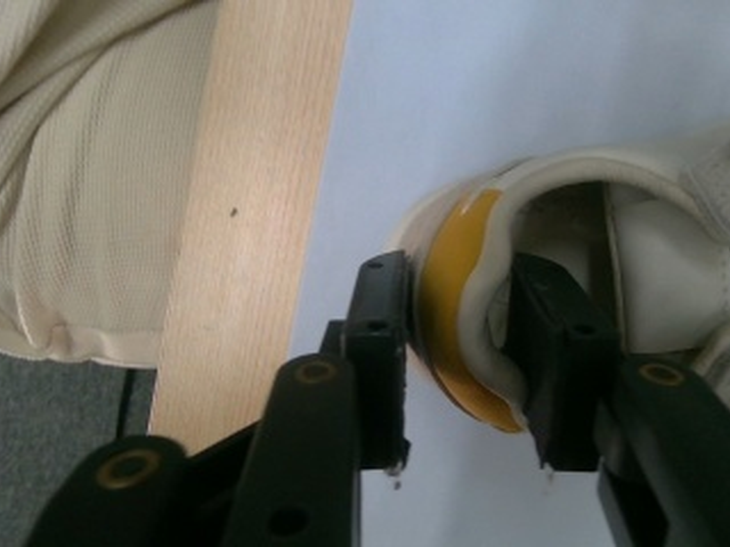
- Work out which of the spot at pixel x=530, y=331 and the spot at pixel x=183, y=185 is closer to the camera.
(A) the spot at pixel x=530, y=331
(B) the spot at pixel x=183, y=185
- (A)
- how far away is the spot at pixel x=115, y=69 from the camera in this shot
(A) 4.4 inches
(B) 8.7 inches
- (B)
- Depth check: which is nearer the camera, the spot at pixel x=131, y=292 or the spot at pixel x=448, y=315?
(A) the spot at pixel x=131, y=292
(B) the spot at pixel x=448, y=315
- (B)
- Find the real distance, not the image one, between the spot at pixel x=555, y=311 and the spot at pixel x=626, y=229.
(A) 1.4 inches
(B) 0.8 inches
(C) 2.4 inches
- (A)
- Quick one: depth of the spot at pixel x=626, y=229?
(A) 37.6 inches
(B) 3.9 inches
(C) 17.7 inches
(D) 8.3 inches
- (B)
